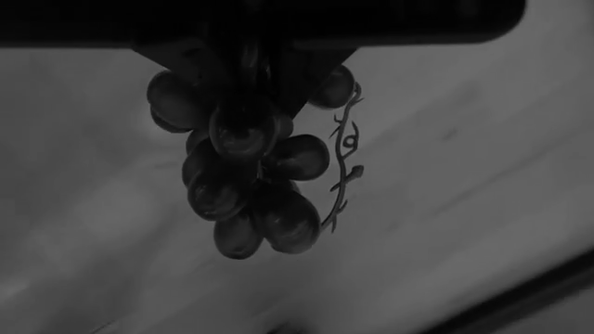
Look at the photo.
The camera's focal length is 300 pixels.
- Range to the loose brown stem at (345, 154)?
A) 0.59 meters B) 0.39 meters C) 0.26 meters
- C)
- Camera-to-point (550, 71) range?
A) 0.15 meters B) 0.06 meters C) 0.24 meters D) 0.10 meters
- C)
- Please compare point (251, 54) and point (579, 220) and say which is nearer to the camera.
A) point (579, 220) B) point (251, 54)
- B)
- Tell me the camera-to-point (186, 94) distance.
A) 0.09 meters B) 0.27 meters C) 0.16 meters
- A)
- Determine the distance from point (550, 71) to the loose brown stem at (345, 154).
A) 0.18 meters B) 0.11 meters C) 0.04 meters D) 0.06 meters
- A)
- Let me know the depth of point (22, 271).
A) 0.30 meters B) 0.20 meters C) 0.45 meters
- A)
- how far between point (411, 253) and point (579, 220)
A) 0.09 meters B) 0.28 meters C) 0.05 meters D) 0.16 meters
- D)
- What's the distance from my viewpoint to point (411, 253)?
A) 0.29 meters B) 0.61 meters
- A)
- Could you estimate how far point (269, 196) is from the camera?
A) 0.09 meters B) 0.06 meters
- A)
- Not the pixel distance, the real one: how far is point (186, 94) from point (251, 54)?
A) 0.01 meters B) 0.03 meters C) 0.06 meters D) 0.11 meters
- B)
